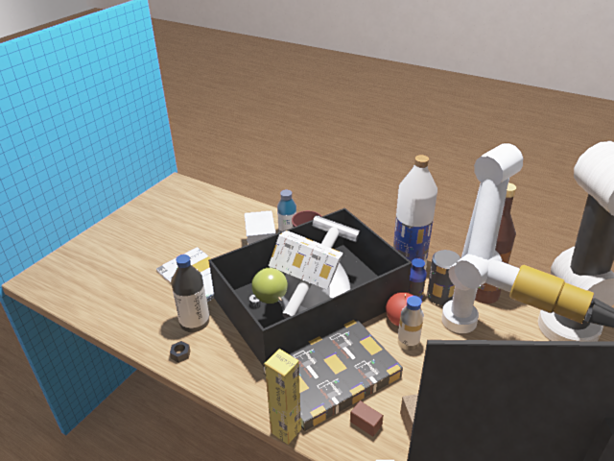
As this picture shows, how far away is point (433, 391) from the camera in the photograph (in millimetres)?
733

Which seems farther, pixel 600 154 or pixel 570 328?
pixel 570 328

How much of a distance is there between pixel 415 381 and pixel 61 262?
37.19 inches

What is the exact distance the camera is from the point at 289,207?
1473 millimetres

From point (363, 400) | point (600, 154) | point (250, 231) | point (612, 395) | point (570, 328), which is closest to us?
point (612, 395)

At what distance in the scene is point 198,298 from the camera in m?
1.215

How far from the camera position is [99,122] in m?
1.504

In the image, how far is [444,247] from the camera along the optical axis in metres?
2.498

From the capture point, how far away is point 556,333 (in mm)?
1207

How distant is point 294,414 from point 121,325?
0.500 meters

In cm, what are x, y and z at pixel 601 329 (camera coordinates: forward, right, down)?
(121.1, 63.2, 21.3)

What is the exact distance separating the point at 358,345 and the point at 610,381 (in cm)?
55.3

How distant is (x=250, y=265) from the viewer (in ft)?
4.455

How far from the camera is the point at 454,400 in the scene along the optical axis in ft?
2.435

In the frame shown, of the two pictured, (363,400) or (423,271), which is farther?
(423,271)

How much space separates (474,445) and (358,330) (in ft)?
1.466

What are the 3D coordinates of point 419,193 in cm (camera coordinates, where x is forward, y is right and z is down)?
(126.5, 25.3, -8.3)
